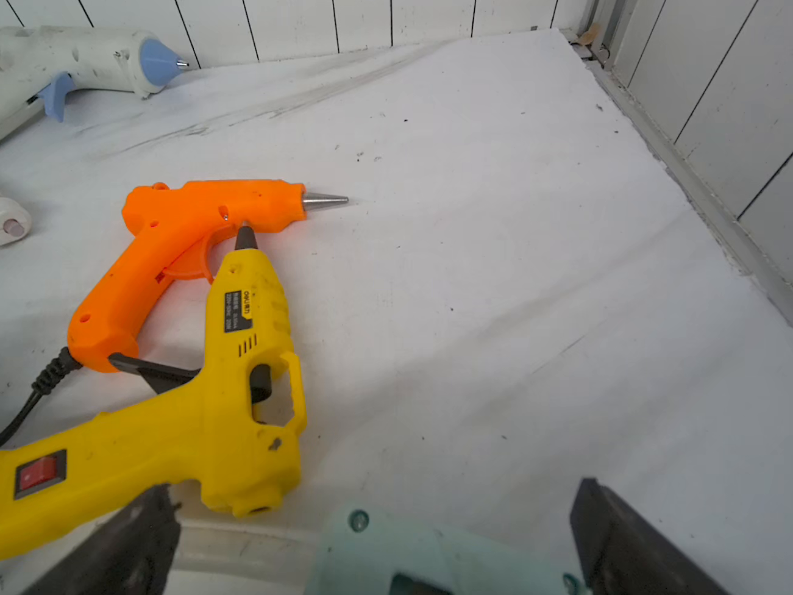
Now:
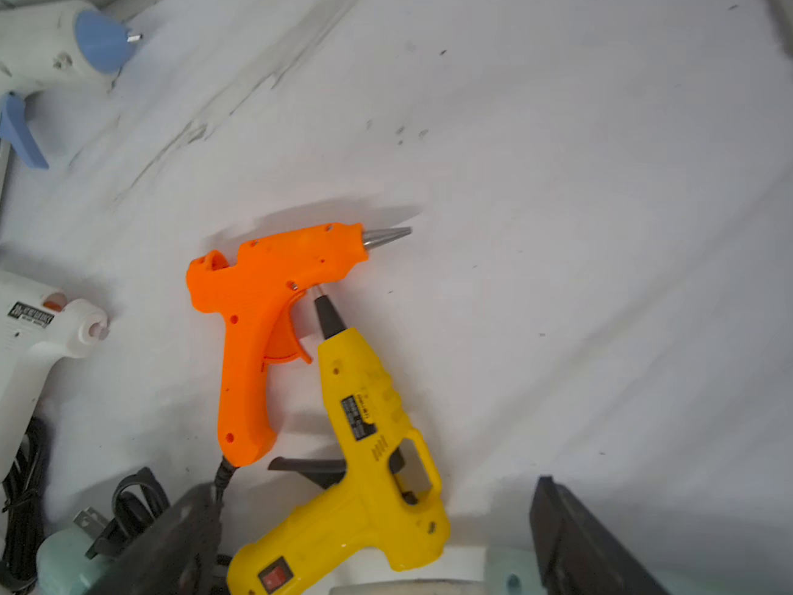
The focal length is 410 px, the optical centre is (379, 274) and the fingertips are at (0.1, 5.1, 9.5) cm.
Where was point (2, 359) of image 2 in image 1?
out of view
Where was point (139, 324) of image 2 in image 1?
[57, 242]
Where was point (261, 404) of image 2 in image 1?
[138, 306]
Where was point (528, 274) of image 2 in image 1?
[445, 258]
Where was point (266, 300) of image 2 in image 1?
[192, 215]
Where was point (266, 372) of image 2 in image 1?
[161, 284]
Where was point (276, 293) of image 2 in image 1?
[205, 212]
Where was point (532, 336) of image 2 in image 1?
[441, 308]
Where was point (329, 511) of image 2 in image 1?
[155, 405]
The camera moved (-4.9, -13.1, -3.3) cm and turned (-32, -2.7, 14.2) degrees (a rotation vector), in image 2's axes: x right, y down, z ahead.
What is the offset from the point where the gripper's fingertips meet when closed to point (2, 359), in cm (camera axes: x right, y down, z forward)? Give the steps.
Match in image 1: out of view, so can't triangulate
Estimated depth ≈ 23.0 cm
Right of the camera ≈ -21.2 cm
Down from the camera ≈ 4.5 cm
Offset = (right, down, depth) − fingertips = (-21.2, 4.5, 23.0) − (0.1, 5.1, 9.5) = (-21.3, -0.6, 13.5) cm
Is that point where the fingertips would close? no
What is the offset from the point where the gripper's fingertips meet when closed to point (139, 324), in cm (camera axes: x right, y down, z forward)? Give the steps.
Match in image 1: (57, 242)
Lens distortion: small
With the camera's turn undone = (57, 242) rotated by (32, 2.7, -14.2) degrees = (11, 81)
Shift in y = 81 − 324 = -243 px
Pixels from centre = 81 − 274 = -193 px
Depth = (focal length × move down − pixels from centre × move ahead) / shift = (410 × (-13.1) − (-193) × (-3.3)) / (-243) = (-5371 − 636.9) / (-243) = -6007.9 / (-243) = 24.7 cm
Right of the camera ≈ -14.5 cm
Down from the camera ≈ 2.8 cm
Offset = (right, down, depth) − fingertips = (-14.5, 2.8, 24.7) − (0.1, 5.1, 9.5) = (-14.6, -2.3, 15.2) cm
Is that point where the fingertips would close? no
